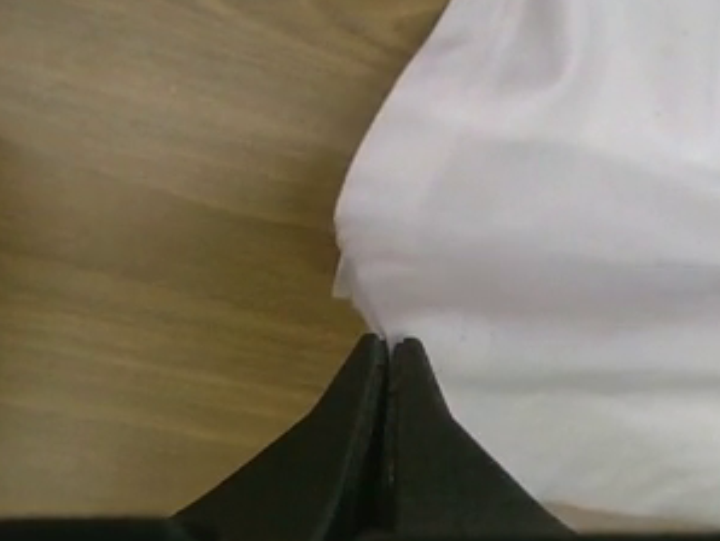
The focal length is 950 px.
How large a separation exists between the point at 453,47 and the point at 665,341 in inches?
4.41

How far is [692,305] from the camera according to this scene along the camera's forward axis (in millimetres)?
290

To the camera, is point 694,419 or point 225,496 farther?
point 694,419

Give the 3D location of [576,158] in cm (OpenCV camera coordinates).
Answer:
(6.5, -3.4, 28.0)

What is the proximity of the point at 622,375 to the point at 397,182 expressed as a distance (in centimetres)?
9.2

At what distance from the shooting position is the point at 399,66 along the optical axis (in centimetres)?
27.9

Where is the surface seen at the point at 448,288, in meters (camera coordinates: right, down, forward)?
(0.027, 0.005, 0.282)

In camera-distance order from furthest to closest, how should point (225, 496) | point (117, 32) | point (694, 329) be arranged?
point (694, 329) > point (117, 32) > point (225, 496)

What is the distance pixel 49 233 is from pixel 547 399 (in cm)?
15.5

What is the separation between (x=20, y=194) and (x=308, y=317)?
0.088m

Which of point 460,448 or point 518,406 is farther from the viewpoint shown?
point 518,406

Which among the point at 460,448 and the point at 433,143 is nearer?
the point at 460,448

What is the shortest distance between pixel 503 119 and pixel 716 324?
0.094 m

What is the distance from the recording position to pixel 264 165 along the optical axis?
27.7 cm

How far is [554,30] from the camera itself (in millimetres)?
279

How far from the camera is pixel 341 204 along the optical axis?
0.276 meters

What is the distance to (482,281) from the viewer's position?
283mm

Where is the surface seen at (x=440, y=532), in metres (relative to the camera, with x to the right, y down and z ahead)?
(0.007, 0.021, 0.075)

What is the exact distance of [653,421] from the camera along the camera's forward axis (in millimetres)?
294

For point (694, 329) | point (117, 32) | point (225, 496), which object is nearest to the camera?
point (225, 496)

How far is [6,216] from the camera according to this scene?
271 mm

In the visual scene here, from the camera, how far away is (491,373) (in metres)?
0.284
